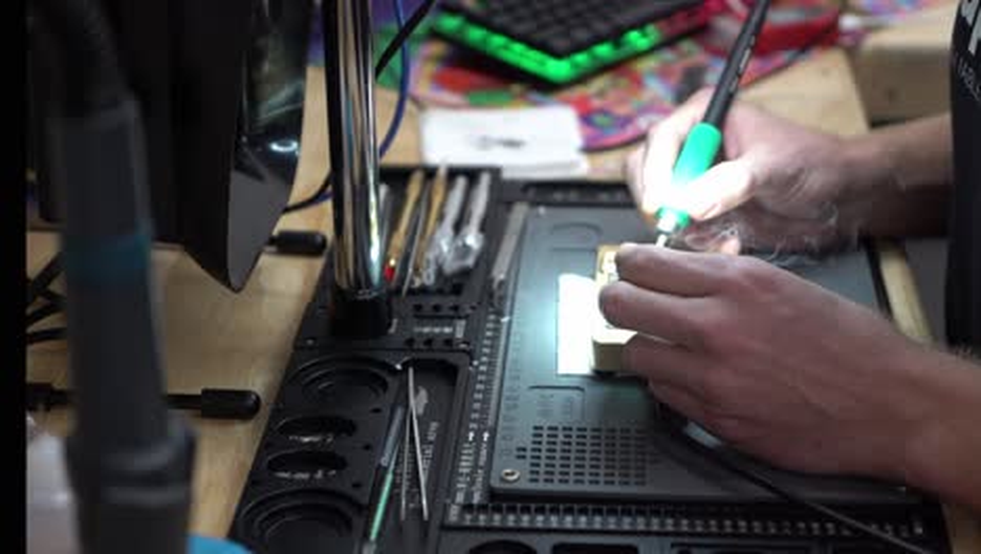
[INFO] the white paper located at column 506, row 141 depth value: 5.3ft
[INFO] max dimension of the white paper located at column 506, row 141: 0.4ft
